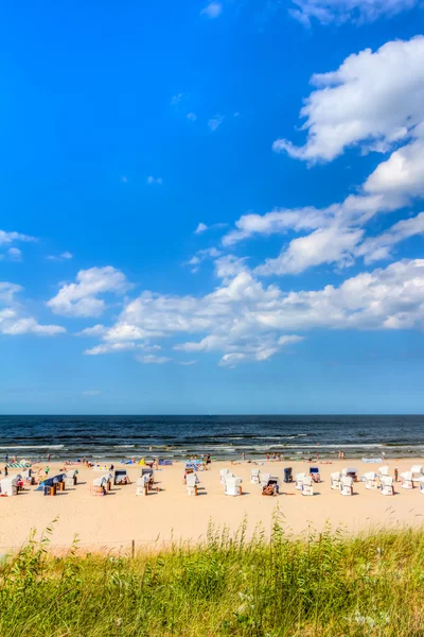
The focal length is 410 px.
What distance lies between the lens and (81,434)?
69.6 m

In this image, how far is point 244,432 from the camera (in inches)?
3088

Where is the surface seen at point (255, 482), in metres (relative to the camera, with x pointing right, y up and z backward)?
(2.62, -9.74, -24.67)

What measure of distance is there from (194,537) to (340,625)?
1051cm

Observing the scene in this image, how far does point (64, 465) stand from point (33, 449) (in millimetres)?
16628

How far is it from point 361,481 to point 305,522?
11.5m

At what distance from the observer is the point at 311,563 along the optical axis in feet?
18.4

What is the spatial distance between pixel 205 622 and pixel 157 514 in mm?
14685

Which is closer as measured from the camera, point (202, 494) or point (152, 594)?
point (152, 594)

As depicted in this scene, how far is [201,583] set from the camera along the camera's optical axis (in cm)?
516

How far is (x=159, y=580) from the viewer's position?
558 cm

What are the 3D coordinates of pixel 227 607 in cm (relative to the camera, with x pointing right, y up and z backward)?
(16, -307, -441)

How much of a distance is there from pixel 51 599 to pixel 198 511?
48.1ft

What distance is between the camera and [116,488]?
78.2ft

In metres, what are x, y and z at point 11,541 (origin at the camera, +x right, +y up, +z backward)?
(-6.64, -7.37, -13.70)

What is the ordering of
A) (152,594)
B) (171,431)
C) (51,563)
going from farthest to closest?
(171,431) > (51,563) > (152,594)

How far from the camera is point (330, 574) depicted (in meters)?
5.27

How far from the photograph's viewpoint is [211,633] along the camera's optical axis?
12.9ft

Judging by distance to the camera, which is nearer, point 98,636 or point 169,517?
point 98,636

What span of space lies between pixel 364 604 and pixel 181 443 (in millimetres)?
54583

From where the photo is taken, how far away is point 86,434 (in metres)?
69.9

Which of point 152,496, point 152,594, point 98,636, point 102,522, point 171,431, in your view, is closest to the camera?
point 98,636
